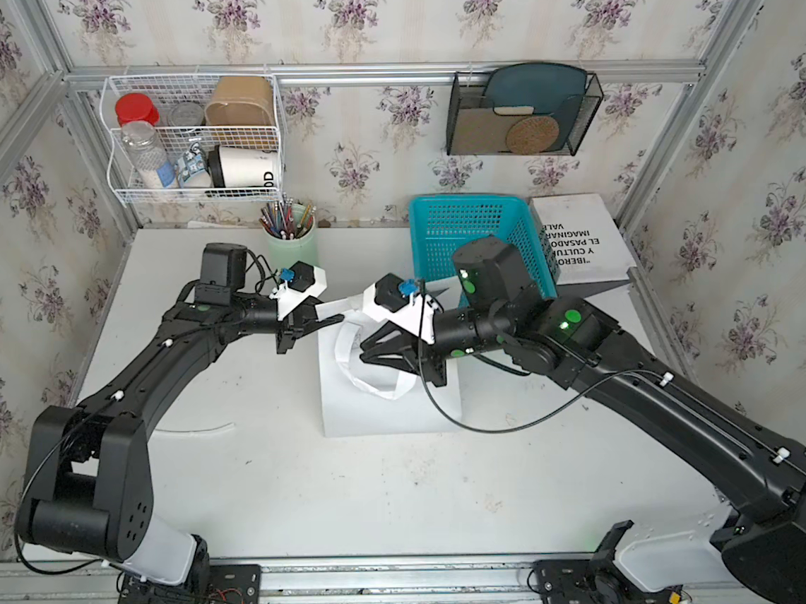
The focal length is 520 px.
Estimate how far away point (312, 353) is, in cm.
79.9
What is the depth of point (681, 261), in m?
1.081
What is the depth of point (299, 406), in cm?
93.3
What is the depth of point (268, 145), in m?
0.970
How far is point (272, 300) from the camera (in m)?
0.729
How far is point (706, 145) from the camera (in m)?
1.005
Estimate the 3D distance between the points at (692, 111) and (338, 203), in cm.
75.0
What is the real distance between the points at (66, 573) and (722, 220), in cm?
113.6
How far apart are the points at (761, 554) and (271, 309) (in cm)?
57.9
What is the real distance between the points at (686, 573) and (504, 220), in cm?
75.6
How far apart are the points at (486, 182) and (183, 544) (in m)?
0.934
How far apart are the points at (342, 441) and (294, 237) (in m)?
0.386
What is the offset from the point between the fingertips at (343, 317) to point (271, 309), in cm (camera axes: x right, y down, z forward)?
-10.0, -1.7, -6.1
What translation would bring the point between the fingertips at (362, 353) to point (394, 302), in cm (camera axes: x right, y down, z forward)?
3.5, -7.1, -10.4
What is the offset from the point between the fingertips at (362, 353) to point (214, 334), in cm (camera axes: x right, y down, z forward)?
-18.0, -2.7, -2.4
